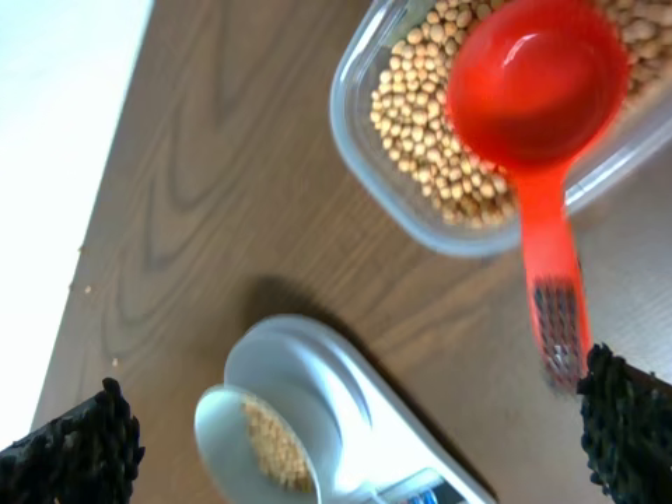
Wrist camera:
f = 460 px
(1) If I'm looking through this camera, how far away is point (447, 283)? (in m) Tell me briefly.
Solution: I'd say 0.290 m.
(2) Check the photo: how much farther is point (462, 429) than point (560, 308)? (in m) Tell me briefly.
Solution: Roughly 0.141 m.
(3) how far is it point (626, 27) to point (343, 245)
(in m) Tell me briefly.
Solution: About 0.207 m.
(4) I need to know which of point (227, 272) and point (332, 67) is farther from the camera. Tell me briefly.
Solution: Point (227, 272), by depth.
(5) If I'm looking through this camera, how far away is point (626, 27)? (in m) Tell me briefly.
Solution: It's roughly 0.167 m from the lens.
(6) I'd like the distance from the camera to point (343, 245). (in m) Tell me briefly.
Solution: Close to 0.327 m.
